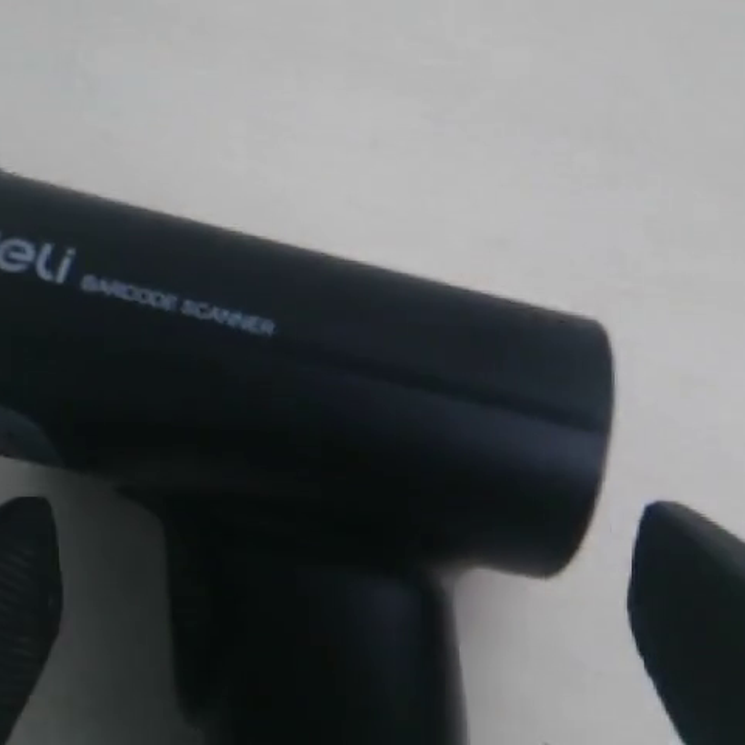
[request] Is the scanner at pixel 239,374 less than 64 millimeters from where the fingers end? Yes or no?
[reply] Yes
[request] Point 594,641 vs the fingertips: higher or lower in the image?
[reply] Lower
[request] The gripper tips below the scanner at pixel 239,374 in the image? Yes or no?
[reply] Yes
